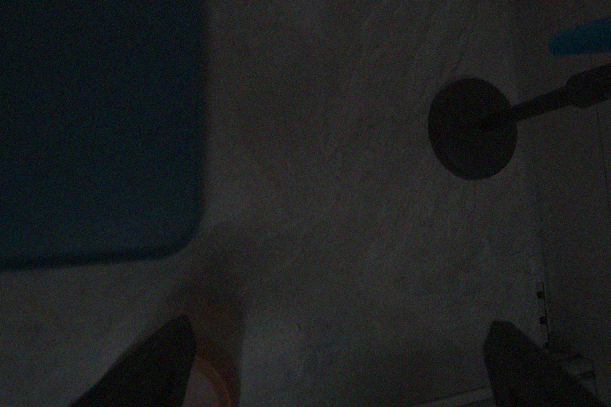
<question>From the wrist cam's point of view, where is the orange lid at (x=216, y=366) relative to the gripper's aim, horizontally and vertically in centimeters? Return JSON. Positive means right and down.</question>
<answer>{"right_cm": -8.0, "down_cm": 11.3}</answer>
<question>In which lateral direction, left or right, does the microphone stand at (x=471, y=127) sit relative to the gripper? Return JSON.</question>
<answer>{"value": "right"}</answer>
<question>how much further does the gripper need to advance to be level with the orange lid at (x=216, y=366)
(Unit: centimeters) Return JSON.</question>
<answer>{"value_cm": 5.9}</answer>
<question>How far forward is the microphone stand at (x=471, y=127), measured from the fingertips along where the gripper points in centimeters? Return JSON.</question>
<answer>{"value_cm": 27.6}</answer>
